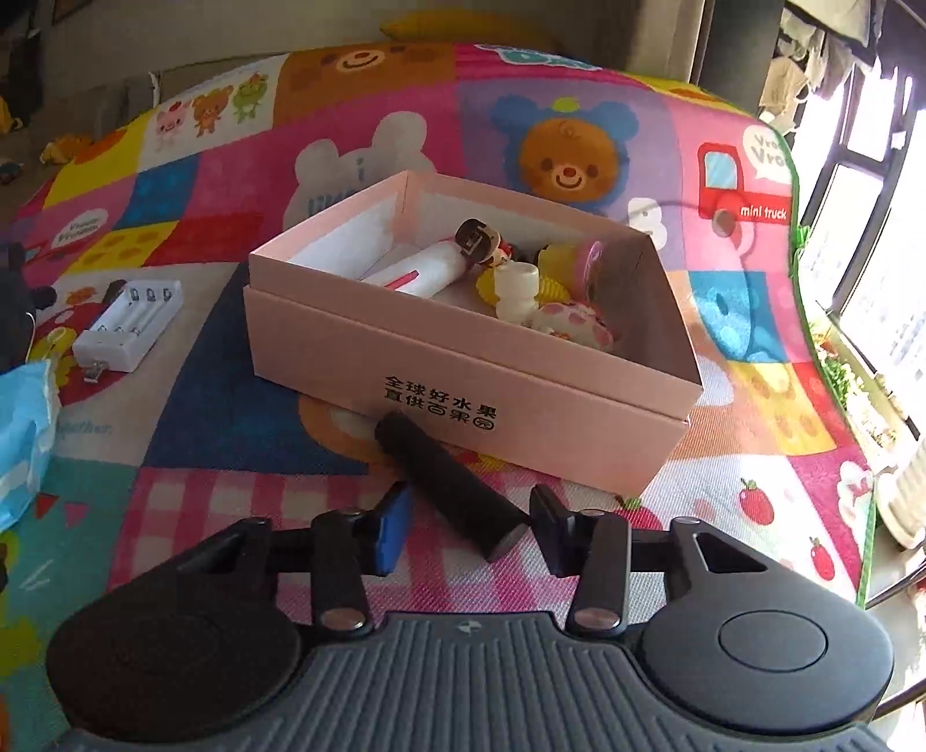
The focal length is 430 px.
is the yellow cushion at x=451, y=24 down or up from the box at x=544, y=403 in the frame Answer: up
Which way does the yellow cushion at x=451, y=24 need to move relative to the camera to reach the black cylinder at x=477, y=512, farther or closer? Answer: closer
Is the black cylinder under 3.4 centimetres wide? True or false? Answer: True.
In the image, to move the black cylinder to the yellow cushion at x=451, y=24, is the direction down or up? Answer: up
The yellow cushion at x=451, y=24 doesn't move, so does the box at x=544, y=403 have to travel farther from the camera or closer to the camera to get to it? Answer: farther
